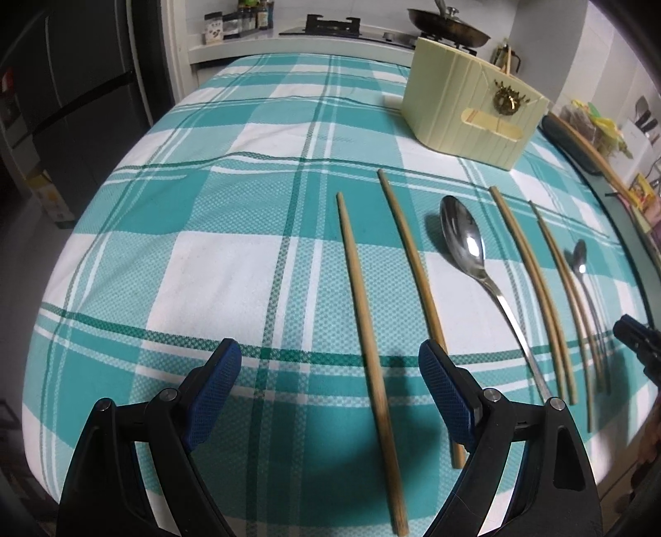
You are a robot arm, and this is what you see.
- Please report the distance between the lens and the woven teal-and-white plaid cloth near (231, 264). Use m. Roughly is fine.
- ~0.15 m
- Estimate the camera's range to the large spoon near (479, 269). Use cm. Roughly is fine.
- ~16 cm
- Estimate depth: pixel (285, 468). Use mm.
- ~97 mm
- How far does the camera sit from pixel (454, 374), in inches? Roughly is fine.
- ~3 in
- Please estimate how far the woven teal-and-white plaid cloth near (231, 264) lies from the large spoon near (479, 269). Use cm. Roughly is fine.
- ~17 cm
